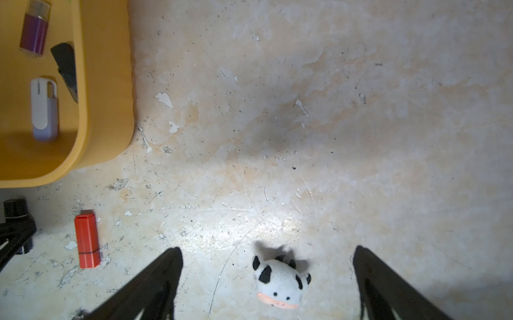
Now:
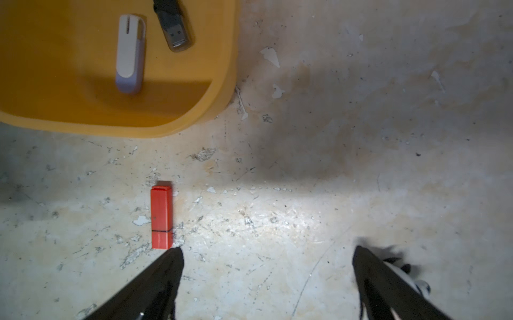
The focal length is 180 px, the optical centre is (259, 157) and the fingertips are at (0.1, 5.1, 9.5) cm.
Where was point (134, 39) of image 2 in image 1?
[45, 98]
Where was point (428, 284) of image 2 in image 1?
[310, 275]
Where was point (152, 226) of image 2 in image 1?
[79, 249]
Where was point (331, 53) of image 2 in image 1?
[213, 93]
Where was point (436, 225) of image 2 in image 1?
[317, 224]
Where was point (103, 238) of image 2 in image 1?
[40, 264]
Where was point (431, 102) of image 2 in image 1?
[298, 125]
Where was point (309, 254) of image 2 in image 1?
[216, 259]
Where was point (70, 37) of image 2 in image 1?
out of view
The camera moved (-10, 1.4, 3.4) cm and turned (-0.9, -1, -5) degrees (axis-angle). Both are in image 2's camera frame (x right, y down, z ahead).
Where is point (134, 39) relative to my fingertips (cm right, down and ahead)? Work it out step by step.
Match in image 1: (45, 98)
Lens distortion: small
With the camera's turn undone = (45, 98) rotated by (0.9, 1, 5) degrees = (57, 78)
Parallax in x = 57 - 134 = -77 px
Pixels from centre = 57 - 259 = -202 px
Depth = (focal length * move right - pixels from centre * move ahead) / parallax = (180 * (-10) - (-202) * 3.4) / (-77) = (-1800 - (-686.8)) / (-77) = -1113.2 / (-77) = 14.5 cm
Right of the camera ≈ -10.2 cm
Down from the camera ≈ -8.9 cm
Offset = (right, down, depth) - fingertips = (-10.2, -8.9, 14.5) - (0.1, 5.1, 9.5) = (-10.3, -14.0, 5.0) cm
Between the fingers? no
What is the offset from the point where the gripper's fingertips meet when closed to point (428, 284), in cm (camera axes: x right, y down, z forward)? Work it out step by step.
Match in image 1: (310, 275)
Lens distortion: small
With the camera's turn undone = (310, 275) rotated by (0.9, 1, 5) degrees = (303, 276)
Parallax in x = 303 - 428 = -125 px
Pixels from centre = 303 - 259 = 44 px
Depth = (focal length * move right - pixels from centre * move ahead) / parallax = (180 * (-10) - 44 * 3.4) / (-125) = (-1800 - 149.6) / (-125) = -1949.6 / (-125) = 15.6 cm
Right of the camera ≈ 14.7 cm
Down from the camera ≈ 10.4 cm
Offset = (right, down, depth) - fingertips = (14.7, 10.4, 15.6) - (0.1, 5.1, 9.5) = (14.6, 5.3, 6.1) cm
Between the fingers? no
